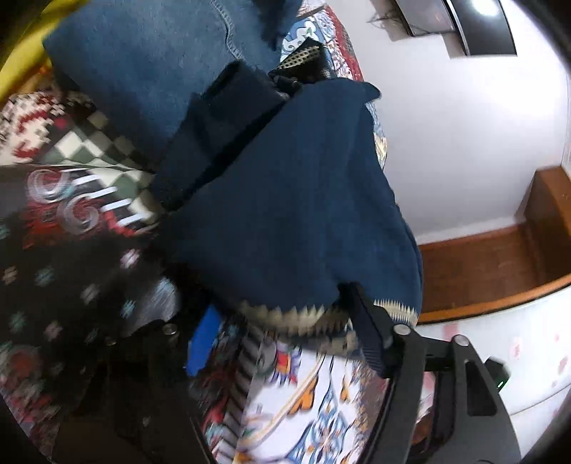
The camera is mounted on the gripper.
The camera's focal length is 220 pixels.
**Need depth of the surface at x=292, y=164 from the camera. Report lengths in centimetres. Number only.**
9.1

**Is the distance from the camera to the surface at x=291, y=155 greater than the distance to the surface at x=422, y=351? Return a boolean.**
true

**How far does the surface at x=303, y=238 lie from the point of view of this shot? Report lengths in centimetres. Number only.**
9.1

**Give the range difference of the surface at x=437, y=249 relative to the surface at x=327, y=307. Report lengths in centimetres. Number only.**
171.9

**If I'm looking through this camera, how far away is the surface at x=424, y=131? Report lengths in centimetres. Number only.**
112.9

**I want to know how far the surface at x=437, y=249 is from the surface at x=424, y=131. Report lengths in centimetres. Number only.**
125.0

